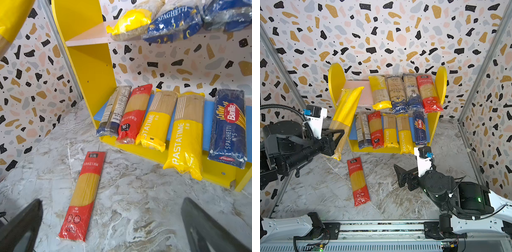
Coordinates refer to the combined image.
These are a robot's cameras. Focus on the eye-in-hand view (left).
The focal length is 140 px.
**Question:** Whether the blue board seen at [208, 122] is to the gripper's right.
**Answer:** Yes.

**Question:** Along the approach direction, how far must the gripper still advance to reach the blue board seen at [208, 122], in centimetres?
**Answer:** 31.3 cm.

